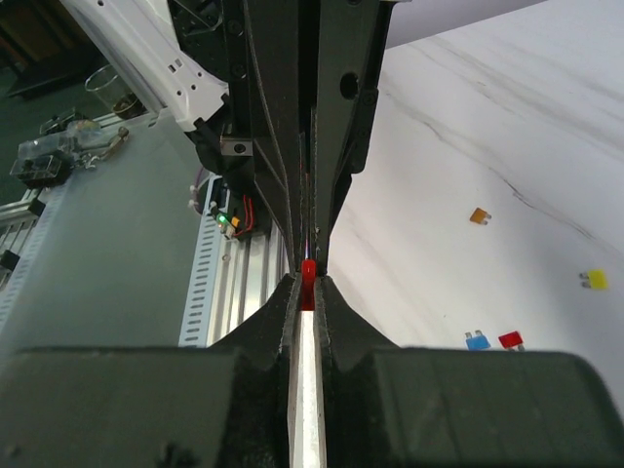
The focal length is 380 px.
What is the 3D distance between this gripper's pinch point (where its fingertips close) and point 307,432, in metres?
0.288

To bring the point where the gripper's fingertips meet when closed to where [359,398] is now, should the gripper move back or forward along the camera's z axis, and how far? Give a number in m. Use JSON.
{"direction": "back", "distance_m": 0.112}

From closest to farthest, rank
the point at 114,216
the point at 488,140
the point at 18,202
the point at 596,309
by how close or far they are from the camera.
the point at 596,309 < the point at 488,140 < the point at 114,216 < the point at 18,202

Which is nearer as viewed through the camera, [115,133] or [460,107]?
[460,107]

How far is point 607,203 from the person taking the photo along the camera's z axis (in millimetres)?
410

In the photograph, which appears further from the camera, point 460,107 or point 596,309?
point 460,107

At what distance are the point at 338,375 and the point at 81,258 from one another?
2.386ft

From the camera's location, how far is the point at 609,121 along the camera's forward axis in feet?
1.525

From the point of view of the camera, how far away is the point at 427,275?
43.0 centimetres

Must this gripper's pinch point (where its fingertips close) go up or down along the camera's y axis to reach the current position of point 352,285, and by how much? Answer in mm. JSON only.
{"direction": "down", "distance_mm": 40}

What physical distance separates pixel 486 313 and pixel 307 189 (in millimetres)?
309

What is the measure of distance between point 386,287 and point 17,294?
0.631 m

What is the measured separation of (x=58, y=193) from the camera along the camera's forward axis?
797 mm

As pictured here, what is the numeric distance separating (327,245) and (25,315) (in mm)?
670

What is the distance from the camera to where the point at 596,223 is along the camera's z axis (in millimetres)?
401

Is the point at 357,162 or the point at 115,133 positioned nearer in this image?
the point at 357,162

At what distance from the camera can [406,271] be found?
441 mm

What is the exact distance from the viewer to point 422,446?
29 millimetres

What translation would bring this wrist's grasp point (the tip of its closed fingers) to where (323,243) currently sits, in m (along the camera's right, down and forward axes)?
(0.009, -0.015, 0.003)

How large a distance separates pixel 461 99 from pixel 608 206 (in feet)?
0.832

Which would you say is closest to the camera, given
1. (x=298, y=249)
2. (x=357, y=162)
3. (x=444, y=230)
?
(x=298, y=249)

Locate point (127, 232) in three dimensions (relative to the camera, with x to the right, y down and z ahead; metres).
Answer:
(-0.318, -0.007, 0.646)

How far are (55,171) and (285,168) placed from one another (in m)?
0.832

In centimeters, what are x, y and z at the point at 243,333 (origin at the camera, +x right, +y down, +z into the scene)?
(-1.6, 2.2, 8.6)

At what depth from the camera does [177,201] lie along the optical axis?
646mm

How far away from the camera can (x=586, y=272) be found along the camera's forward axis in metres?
0.378

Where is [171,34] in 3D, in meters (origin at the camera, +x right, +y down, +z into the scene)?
(-0.159, -0.223, 0.420)
